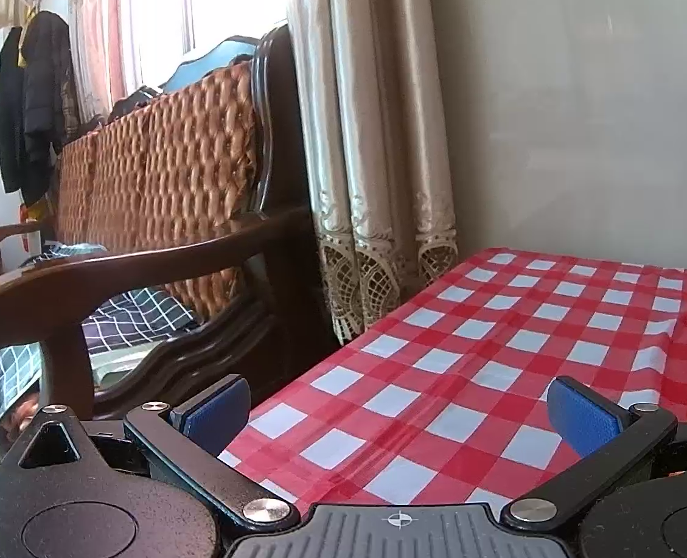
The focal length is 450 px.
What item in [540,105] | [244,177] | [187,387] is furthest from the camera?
[244,177]

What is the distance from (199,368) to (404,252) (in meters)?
0.35

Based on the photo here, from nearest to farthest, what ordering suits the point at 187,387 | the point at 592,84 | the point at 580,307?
the point at 580,307
the point at 592,84
the point at 187,387

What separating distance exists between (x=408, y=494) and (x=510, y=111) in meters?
0.53

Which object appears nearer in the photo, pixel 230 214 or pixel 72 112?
pixel 230 214

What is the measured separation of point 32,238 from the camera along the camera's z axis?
1.82 m

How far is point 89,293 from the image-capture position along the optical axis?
1.568ft

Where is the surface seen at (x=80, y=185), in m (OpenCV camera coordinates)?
(-0.984, -0.334, 1.460)

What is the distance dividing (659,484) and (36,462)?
0.12m

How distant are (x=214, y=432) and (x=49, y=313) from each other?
450 mm

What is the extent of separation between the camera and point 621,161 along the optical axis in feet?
1.61

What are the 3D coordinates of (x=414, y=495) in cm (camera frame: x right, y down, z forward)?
(3.7, 12.1, 23.3)

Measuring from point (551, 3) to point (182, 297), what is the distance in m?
0.82

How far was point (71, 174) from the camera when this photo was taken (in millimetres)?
1558

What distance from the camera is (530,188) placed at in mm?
592

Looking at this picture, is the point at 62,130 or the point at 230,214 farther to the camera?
the point at 62,130

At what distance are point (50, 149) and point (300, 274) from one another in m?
1.73

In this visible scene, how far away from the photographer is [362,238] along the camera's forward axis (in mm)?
617

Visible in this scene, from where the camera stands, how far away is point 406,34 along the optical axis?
21.72 inches

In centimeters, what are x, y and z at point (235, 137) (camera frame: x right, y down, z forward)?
(-19.0, -24.0, 74.1)

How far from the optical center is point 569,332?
0.36 m

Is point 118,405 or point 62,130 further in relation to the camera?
point 62,130

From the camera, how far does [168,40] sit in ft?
4.10
